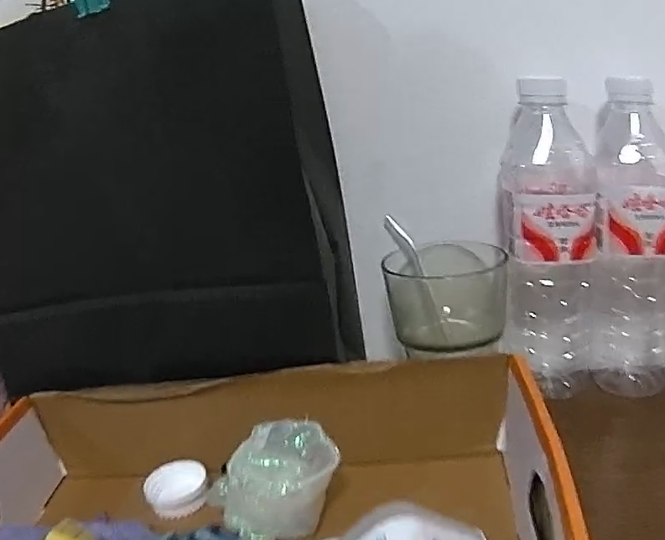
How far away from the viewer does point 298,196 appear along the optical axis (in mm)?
338

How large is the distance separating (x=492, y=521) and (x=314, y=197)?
0.665 feet

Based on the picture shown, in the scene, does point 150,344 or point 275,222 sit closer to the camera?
point 275,222

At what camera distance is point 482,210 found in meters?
0.45

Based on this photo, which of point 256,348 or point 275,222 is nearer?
point 275,222

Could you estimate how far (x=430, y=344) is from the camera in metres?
0.40

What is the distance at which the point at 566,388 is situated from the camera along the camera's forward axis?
0.43 m

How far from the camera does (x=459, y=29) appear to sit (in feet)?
1.35

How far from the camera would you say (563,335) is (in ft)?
1.36

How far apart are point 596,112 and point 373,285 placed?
21.4cm

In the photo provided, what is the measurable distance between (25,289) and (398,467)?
0.28 meters

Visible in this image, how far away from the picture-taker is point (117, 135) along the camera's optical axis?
1.176 ft

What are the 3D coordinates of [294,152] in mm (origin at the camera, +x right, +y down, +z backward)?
(-20, -64, -330)

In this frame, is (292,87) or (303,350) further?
(303,350)

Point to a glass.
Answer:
(446, 297)

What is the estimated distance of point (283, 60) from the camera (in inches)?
12.41

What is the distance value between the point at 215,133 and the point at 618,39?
287 millimetres

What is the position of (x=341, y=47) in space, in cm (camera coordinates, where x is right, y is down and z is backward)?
(0.7, -16.1, -42.8)
